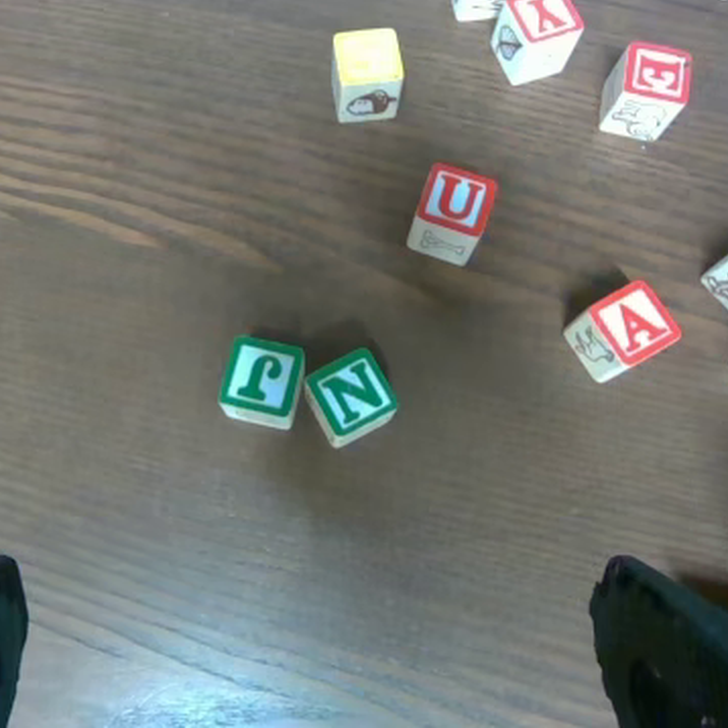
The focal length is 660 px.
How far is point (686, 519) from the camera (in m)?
0.283
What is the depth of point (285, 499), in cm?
28.7
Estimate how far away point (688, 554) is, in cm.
27.9
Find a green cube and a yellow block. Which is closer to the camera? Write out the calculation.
Green cube: pixel (346, 389), depth ≈ 26.8 cm
Yellow block: pixel (369, 59), depth ≈ 31.1 cm
Depths: 26.8 < 31.1
Answer: green cube
